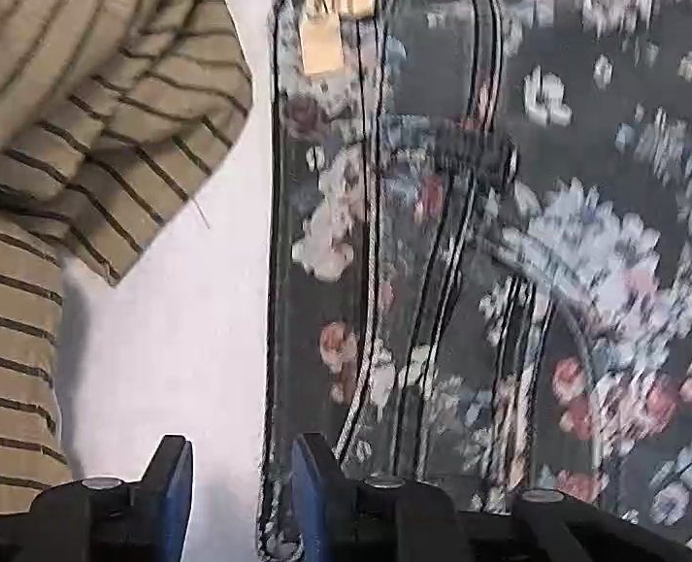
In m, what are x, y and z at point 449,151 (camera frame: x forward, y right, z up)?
(0.207, 0.030, 0.037)

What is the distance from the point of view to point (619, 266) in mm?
204

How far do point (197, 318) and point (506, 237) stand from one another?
9.1 centimetres

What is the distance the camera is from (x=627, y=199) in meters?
0.21

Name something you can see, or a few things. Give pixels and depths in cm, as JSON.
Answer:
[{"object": "dark floral garment", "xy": [631, 118], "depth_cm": 21.0}, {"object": "bed", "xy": [166, 313], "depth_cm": 20.3}]

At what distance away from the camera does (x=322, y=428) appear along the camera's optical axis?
0.641ft

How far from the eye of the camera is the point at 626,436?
7.76 inches

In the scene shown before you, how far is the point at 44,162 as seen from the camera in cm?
17.2

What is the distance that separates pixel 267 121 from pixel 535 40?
0.09 metres

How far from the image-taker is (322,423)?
7.71 inches

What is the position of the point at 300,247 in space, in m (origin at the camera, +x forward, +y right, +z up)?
(0.203, -0.013, 0.009)

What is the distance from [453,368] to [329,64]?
96 mm

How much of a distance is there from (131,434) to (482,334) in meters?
0.10

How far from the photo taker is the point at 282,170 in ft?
0.68

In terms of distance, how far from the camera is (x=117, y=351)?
20.0 centimetres
